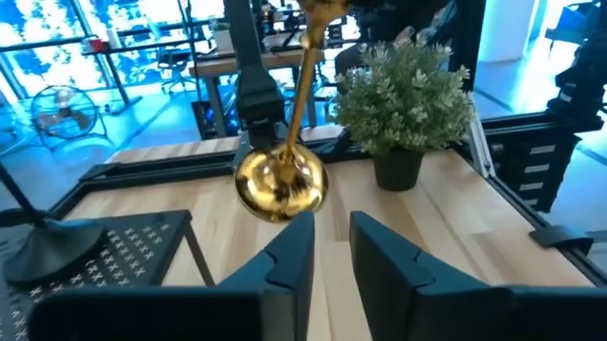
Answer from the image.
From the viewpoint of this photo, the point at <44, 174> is 273.1 centimeters away.
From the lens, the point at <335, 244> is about 42.6 centimeters away.
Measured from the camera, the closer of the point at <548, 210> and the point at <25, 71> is the point at <548, 210>.
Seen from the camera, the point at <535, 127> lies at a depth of 61.5 centimeters.
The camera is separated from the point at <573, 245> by 37.1 centimeters.
